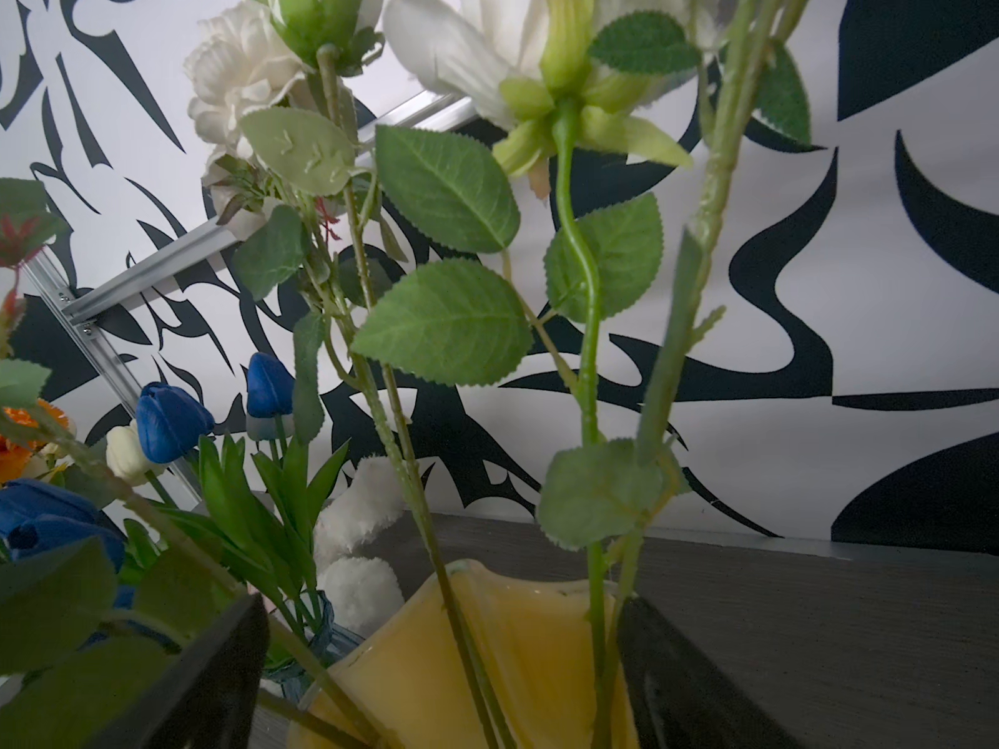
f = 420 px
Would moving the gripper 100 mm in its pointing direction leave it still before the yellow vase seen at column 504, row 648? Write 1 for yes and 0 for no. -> 0
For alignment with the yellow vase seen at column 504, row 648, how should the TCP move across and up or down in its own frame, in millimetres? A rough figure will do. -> 18 right / 80 down
